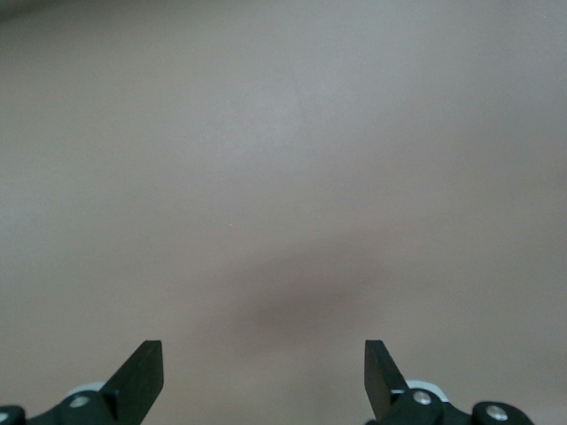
The z-distance from the camera to the point at 306,140 is fifty-seven centimetres.
The point at 233,392 and the point at 306,140 sit about forty-eight centimetres from each other.
The picture puts the point at 233,392 at a depth of sixty-four centimetres.
The camera is separated from the point at 239,81 by fifty-six centimetres.
Judging by eye, the point at 95,29 is fifty-six centimetres from the camera.
The actual distance between the point at 453,195 and the point at 239,81 is close to forty centimetres.
